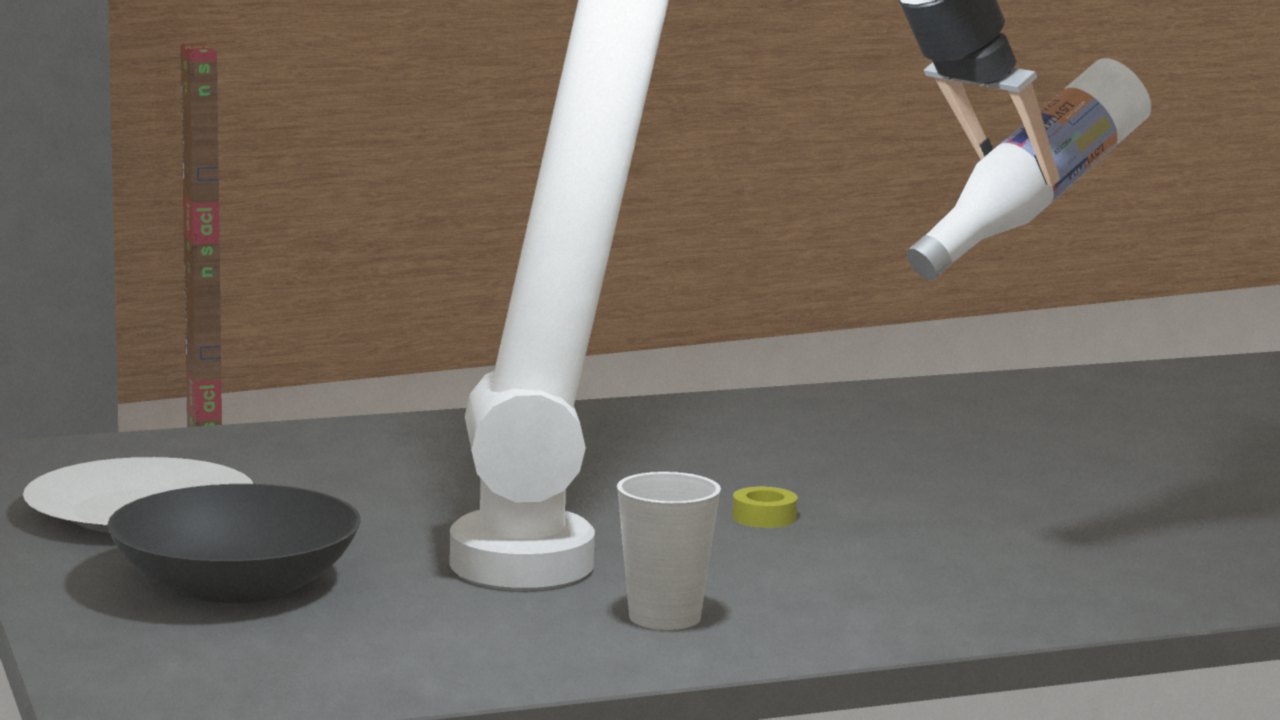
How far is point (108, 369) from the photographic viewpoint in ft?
17.330

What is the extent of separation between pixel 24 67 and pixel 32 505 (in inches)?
122.04

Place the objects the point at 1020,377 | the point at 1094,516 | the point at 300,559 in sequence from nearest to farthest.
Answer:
the point at 300,559
the point at 1094,516
the point at 1020,377

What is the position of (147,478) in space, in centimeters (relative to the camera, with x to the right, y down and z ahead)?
(-41.7, 10.0, 225.0)

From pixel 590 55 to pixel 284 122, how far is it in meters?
3.951

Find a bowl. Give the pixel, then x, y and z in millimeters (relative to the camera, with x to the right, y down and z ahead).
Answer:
[234,536], at (-318, 138, 2086)

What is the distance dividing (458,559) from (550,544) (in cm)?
7.5

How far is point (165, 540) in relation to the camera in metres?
2.059

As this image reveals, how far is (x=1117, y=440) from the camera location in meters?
2.476

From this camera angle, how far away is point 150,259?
575.6 cm

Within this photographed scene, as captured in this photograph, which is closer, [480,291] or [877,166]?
[480,291]

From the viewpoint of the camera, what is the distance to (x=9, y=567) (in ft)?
6.724

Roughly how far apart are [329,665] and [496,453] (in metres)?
0.228

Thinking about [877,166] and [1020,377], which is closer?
[1020,377]

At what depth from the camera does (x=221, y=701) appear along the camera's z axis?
1.796m

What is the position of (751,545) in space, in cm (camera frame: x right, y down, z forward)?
(9.0, 15.0, 214.9)

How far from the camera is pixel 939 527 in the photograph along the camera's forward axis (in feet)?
7.242

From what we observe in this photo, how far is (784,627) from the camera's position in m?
1.965
